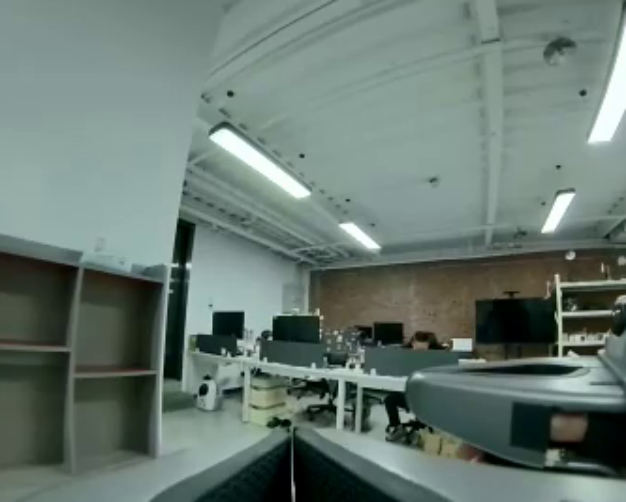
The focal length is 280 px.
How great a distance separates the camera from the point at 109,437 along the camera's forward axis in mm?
623

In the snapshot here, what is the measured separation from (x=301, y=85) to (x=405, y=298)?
4.099m

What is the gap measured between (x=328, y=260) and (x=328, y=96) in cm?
393.4

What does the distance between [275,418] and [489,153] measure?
3511 millimetres

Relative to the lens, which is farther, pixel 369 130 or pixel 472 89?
pixel 369 130

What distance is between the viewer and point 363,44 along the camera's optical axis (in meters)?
1.654

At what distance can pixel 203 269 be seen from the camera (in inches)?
161.18

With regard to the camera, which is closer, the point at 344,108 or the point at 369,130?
the point at 344,108

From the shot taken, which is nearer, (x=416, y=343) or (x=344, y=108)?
(x=344, y=108)

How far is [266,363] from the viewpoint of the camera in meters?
2.874

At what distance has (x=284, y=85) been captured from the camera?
6.611 ft

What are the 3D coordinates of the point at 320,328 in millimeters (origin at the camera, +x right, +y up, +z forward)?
(83, -773, 2780)

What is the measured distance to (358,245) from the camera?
17.418 ft

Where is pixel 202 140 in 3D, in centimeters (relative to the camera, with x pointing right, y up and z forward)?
(-100.4, 105.3, 247.1)

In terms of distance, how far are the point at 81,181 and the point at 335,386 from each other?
10.817 feet

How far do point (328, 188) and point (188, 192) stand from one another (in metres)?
1.821

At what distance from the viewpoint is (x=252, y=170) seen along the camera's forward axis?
3086 millimetres

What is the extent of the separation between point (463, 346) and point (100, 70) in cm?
504.6

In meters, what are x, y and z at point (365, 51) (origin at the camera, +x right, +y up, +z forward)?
(0.362, 1.316, 1.714)

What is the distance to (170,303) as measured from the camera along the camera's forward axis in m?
3.616

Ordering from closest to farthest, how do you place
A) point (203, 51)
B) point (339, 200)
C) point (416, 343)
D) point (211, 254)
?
point (203, 51) → point (416, 343) → point (339, 200) → point (211, 254)

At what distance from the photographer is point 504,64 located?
1.633 meters

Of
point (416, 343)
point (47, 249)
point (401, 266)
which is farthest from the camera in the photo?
point (401, 266)
